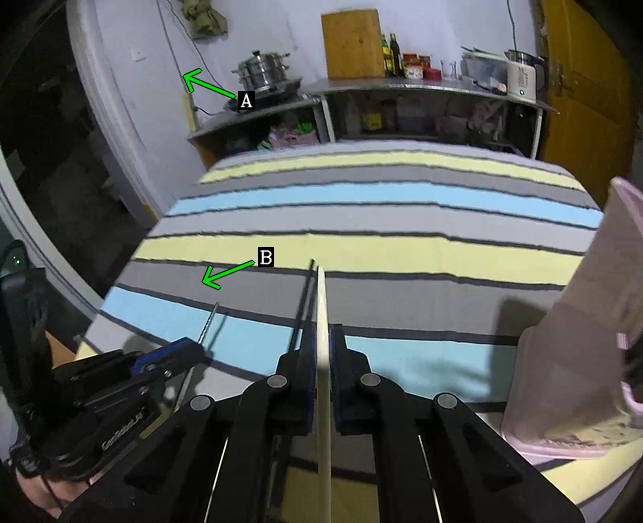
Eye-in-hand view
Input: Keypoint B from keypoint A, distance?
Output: About 1383 mm, straight-line.
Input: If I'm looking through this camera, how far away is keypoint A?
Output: Depth: 885 mm.
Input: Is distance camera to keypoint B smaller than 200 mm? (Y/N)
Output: N
